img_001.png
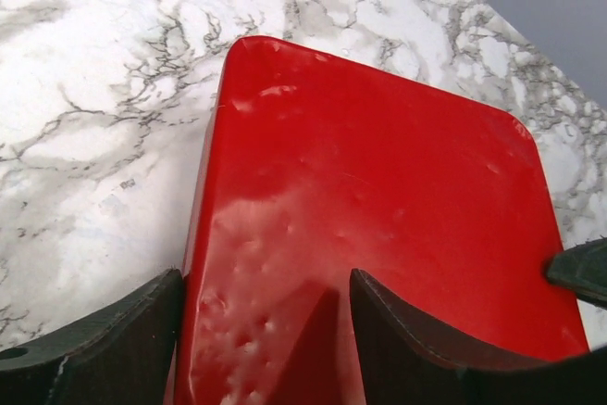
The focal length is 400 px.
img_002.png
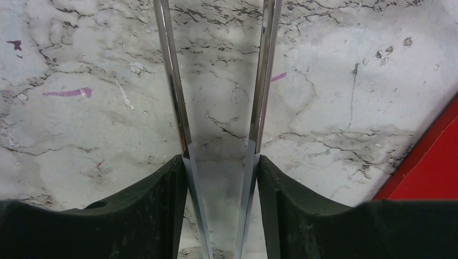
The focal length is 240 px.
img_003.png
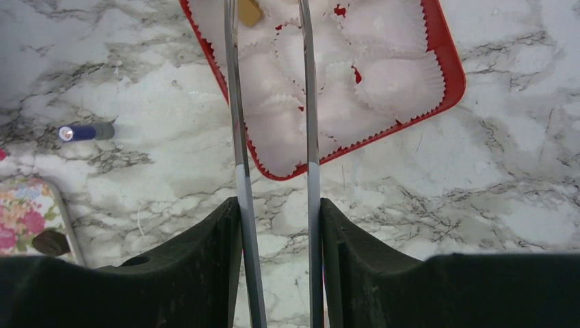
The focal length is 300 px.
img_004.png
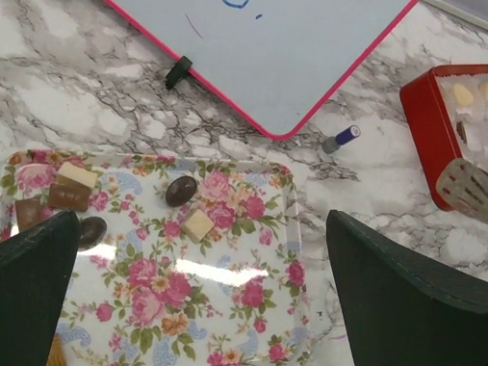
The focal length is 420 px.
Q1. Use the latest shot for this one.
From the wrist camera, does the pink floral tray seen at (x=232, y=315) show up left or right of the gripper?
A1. right

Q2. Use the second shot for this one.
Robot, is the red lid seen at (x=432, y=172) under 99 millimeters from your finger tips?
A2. No.

